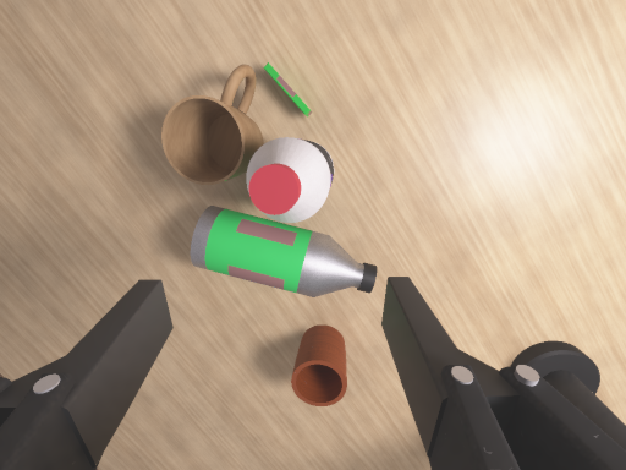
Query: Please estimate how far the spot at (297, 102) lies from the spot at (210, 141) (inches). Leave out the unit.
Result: 4.1
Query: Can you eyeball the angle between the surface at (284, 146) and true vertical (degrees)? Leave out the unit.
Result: 31
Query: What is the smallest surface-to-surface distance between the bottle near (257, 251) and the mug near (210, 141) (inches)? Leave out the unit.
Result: 1.2
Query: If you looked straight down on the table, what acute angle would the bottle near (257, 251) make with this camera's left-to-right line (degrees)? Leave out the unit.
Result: 13
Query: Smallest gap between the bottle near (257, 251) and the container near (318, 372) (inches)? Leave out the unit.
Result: 2.3
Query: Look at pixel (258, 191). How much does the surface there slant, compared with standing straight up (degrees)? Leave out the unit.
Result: 90
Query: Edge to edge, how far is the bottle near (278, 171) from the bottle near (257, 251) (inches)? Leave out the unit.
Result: 0.9
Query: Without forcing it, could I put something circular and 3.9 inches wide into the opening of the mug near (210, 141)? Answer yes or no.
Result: no
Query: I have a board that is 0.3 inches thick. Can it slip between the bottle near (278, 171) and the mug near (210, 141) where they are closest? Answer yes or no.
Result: yes
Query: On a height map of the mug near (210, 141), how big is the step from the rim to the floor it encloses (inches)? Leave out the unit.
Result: 2.9
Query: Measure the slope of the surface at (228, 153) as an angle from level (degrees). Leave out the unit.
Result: 0
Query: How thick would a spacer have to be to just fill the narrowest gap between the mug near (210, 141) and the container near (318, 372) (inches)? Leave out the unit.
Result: 7.8
